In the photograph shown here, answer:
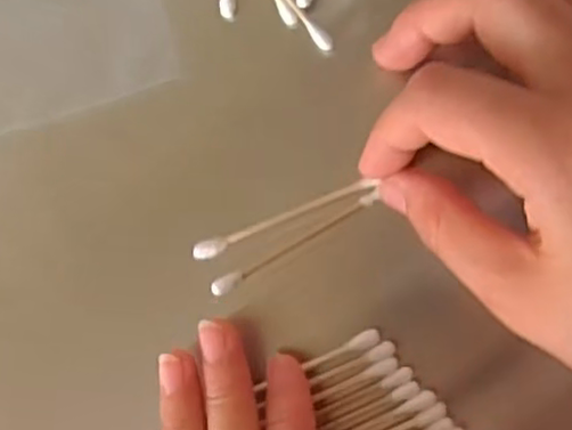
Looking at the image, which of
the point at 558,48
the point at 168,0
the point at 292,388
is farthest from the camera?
the point at 168,0

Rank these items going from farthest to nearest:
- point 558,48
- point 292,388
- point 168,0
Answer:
point 168,0 → point 292,388 → point 558,48

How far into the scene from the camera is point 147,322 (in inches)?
10.97

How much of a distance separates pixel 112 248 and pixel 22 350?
48 mm

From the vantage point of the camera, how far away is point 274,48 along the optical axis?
271 millimetres

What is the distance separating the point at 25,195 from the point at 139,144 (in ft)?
0.144

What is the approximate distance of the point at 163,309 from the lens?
10.94 inches

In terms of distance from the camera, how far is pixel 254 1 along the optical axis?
0.268 meters

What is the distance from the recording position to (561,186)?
0.179m

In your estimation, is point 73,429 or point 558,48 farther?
point 73,429

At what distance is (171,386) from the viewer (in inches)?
9.52

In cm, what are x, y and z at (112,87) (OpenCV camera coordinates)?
(-5.9, -4.4, 26.8)

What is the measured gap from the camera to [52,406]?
0.904ft

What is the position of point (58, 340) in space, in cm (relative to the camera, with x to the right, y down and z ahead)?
(-8.0, 4.4, 27.6)

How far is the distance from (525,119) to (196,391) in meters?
0.127

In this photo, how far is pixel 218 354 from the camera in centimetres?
23.9

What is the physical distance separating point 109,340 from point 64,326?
0.055 feet

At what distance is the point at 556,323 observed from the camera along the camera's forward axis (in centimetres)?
19.7

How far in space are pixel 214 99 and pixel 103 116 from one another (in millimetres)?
39

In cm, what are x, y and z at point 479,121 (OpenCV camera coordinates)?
(4.8, -2.3, 19.4)

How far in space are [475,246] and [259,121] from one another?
96 mm

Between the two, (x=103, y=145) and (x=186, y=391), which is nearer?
(x=186, y=391)

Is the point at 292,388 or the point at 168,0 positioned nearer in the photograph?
the point at 292,388
